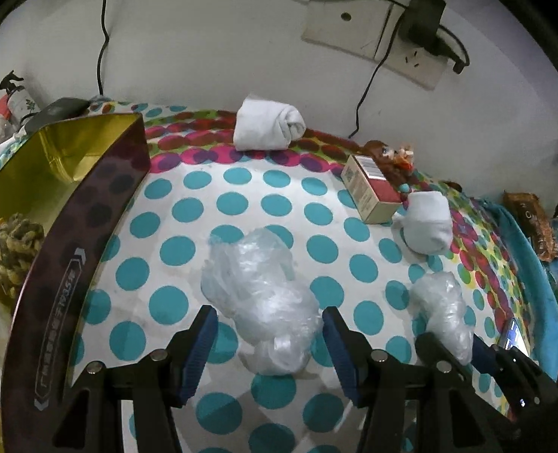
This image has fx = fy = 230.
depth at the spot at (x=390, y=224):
197 mm
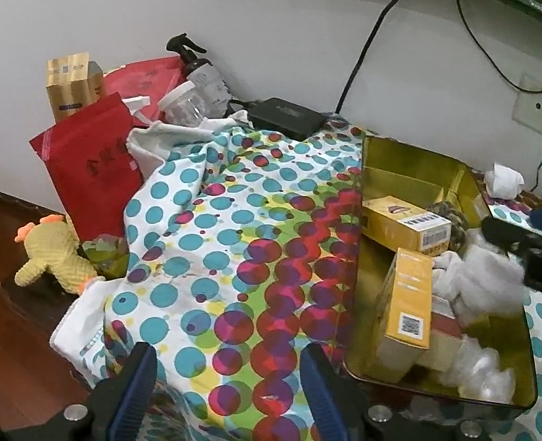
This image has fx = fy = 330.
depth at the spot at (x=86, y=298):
382 mm
